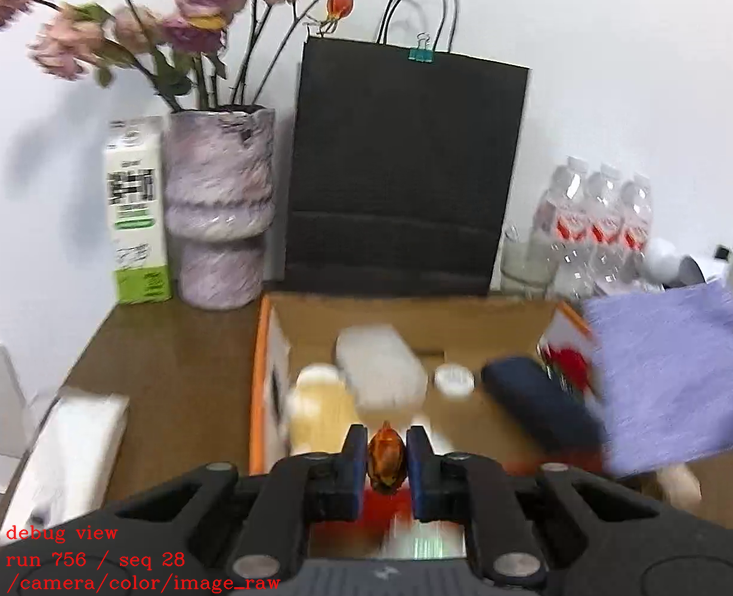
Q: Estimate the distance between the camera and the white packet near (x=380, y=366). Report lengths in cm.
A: Roughly 40.4 cm
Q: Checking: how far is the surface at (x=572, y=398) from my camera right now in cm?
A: Roughly 39.0 cm
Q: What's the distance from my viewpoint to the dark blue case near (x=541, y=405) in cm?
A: Roughly 37.9 cm
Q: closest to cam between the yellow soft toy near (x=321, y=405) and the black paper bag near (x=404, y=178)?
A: The yellow soft toy
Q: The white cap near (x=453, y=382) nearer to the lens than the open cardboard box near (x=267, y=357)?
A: No
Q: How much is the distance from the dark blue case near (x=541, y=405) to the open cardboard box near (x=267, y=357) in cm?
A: Roughly 24.7 cm
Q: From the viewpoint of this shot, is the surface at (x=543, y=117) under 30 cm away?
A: No
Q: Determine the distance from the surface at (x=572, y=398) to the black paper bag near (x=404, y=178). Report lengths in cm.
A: Roughly 29.8 cm
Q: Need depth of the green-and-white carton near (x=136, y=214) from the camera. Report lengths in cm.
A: Roughly 49.0 cm
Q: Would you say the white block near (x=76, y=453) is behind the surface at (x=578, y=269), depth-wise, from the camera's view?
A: No
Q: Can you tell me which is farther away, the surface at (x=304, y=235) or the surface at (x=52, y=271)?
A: The surface at (x=52, y=271)
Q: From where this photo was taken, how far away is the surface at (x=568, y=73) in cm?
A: Roughly 54.5 cm
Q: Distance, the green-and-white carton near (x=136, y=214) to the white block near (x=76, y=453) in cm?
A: Roughly 31.2 cm
